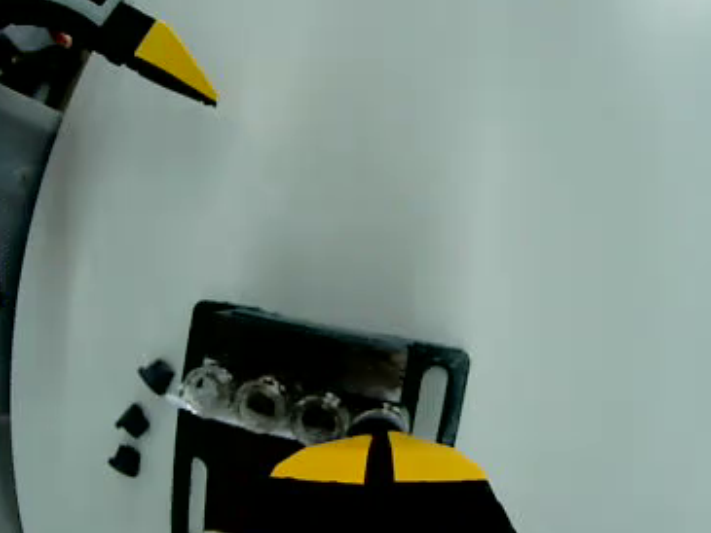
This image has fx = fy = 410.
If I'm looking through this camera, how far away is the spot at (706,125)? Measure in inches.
7.4 inches
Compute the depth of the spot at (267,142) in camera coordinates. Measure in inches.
8.6 inches
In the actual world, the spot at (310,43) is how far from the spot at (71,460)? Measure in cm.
31.3 centimetres
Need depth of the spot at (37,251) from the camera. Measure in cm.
22.9 centimetres
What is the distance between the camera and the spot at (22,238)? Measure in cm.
24.2 centimetres
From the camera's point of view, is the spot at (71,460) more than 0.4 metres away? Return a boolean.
False
